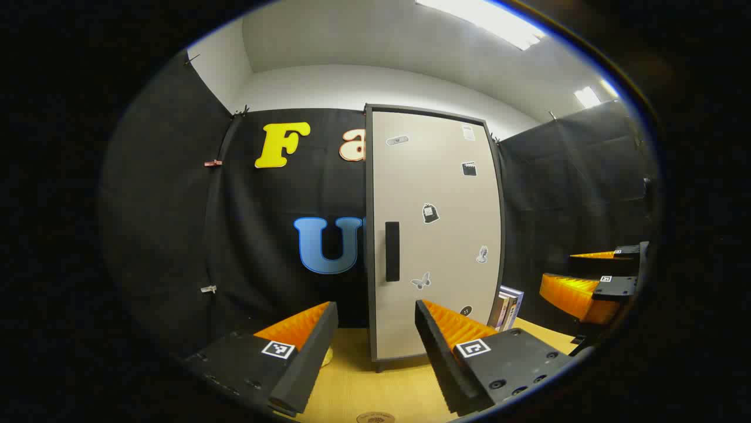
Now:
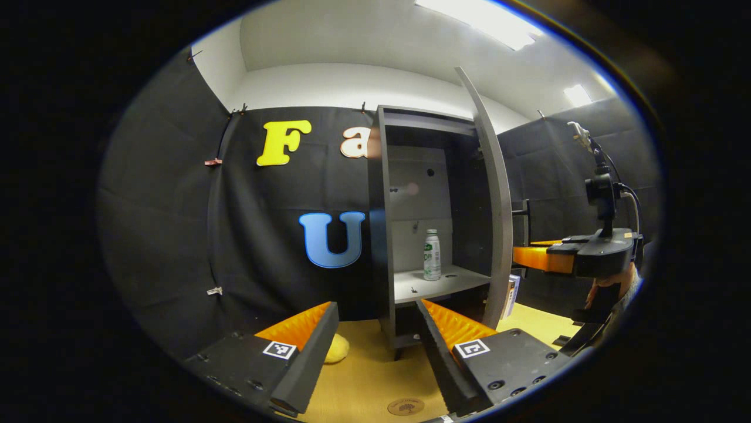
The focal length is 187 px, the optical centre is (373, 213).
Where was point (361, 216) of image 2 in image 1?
[358, 222]
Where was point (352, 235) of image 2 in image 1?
[348, 241]
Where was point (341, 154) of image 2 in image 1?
[339, 157]
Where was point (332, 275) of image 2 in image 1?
[324, 281]
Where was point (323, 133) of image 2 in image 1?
[322, 135]
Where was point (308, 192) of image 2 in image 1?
[305, 196]
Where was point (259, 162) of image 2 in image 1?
[257, 164]
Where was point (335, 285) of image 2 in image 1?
[325, 292]
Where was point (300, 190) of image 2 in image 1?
[296, 194]
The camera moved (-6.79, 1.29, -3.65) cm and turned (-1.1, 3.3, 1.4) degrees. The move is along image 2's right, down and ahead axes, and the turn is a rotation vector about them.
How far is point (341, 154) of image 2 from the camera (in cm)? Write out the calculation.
Same point in image 1: (339, 157)
Lens distortion: too large to triangulate
Estimated depth ≈ 96.6 cm
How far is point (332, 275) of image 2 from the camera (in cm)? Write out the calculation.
Same point in image 1: (324, 281)
Lens distortion: too large to triangulate
Estimated depth ≈ 86.6 cm
